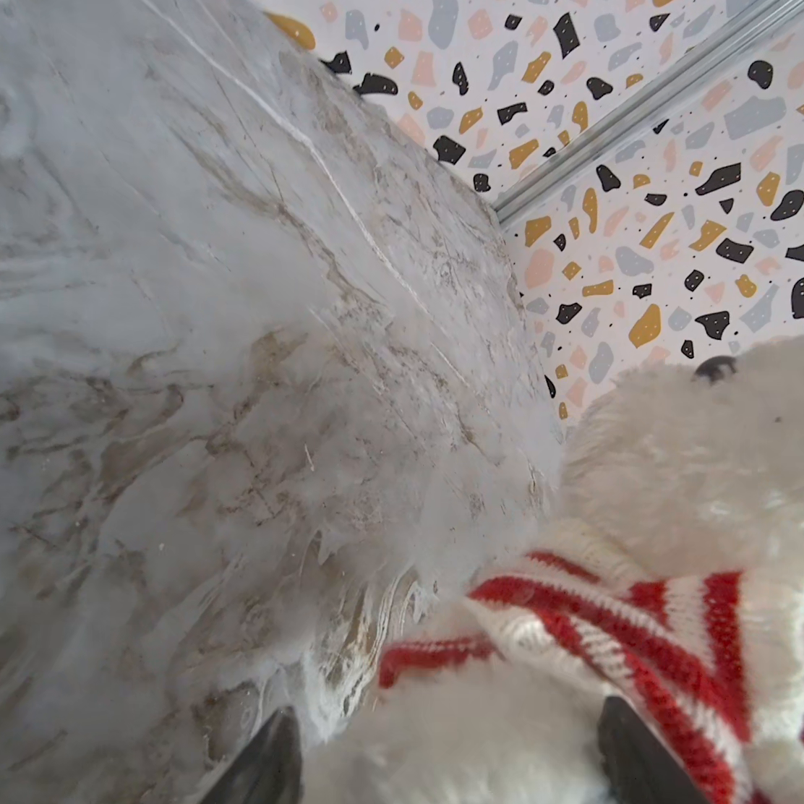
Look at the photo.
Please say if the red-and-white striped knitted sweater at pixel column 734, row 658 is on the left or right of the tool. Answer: Right.
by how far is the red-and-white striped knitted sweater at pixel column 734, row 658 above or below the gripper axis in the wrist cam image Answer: Up by 0.9 cm.
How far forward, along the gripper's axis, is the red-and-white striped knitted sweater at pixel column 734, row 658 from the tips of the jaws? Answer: 0.9 cm.
